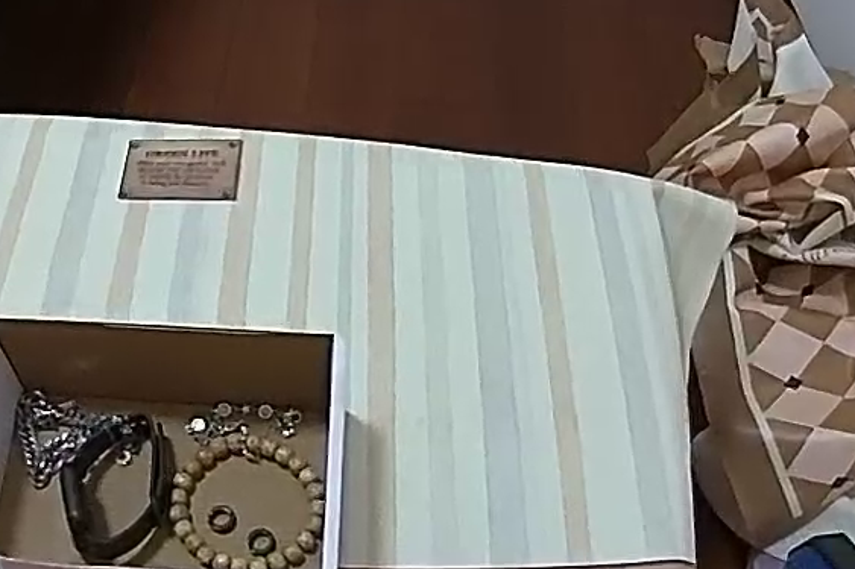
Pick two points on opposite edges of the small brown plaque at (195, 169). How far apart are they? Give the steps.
Physical size ≈ 7.4 cm
Edge pixels: (125, 168), (239, 170)
Size in pixels = √((239 - 125)² + (170 - 168)²) = 114 px
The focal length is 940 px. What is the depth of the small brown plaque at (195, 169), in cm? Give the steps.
Distance from the camera = focal length · physical size / size in pixels = 940 · 7.4 / 114 = 61.0 cm
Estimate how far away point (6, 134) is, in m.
0.591
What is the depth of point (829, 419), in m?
0.767
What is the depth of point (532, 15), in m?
1.408
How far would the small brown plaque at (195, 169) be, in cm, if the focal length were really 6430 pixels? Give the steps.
Distance from the camera = focal length · physical size / size in pixels = 6430 · 7.4 / 114 = 417.4 cm
